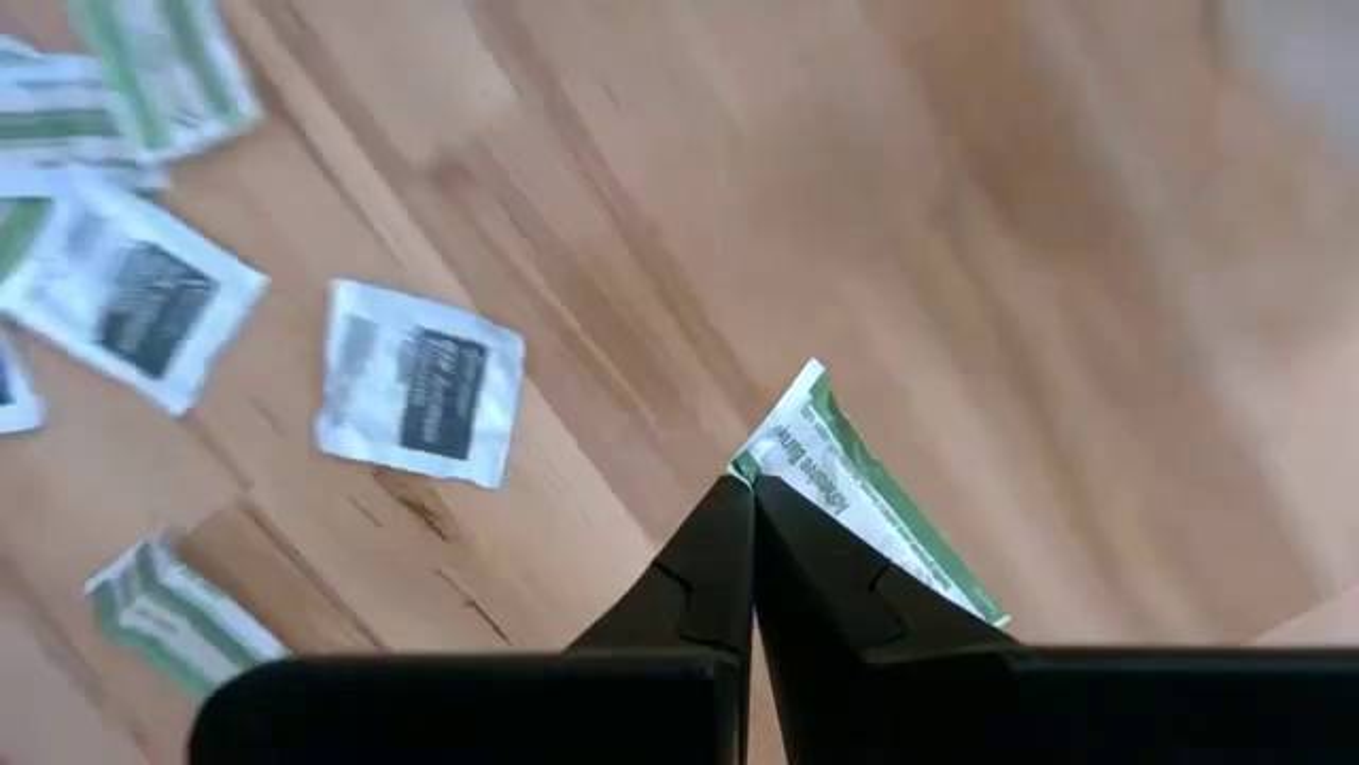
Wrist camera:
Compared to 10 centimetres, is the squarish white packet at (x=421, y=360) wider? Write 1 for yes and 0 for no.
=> 0
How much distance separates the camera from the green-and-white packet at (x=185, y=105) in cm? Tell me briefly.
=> 18.2 centimetres, roughly.
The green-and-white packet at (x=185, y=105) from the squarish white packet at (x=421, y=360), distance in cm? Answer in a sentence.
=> I'd say 9.0 centimetres.
